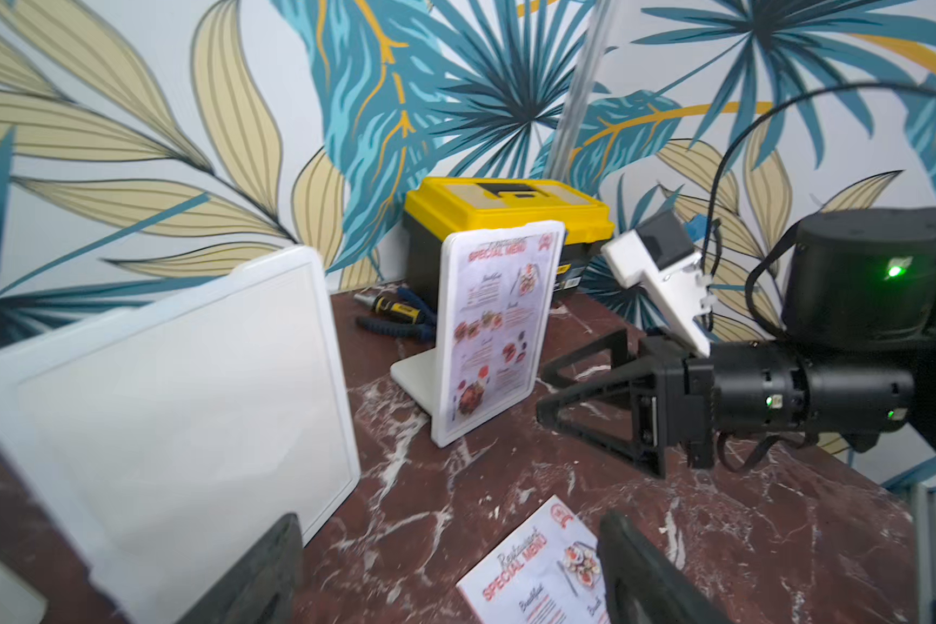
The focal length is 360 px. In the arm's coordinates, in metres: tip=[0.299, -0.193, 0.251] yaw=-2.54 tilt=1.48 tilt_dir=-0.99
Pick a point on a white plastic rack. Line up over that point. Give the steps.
White plastic rack: pixel (413, 377)
Where the gripper would land: below the picture
Offset right in the picture ≈ 0.001 m
Offset up in the picture ≈ 0.305 m
Picture right, in the arm's axes = (cos(yaw), sin(yaw)) = (cos(-2.54), sin(-2.54)) = (-0.824, -0.566)
Picture up, in the arm's axes = (-sin(yaw), cos(yaw)) = (0.566, -0.824)
Move = offset right · picture right + offset up · picture up = 0.001 · (-0.824, -0.566) + 0.305 · (0.566, -0.824) = (0.172, -0.252) m
Target = tip + move = (0.299, -0.193) + (0.172, -0.252) = (0.471, -0.445) m
Distance to move = √(0.172² + (-0.252)²) = 0.305 m
Lined up already (within 0.02 m)? 0.305 ≥ 0.02, so no
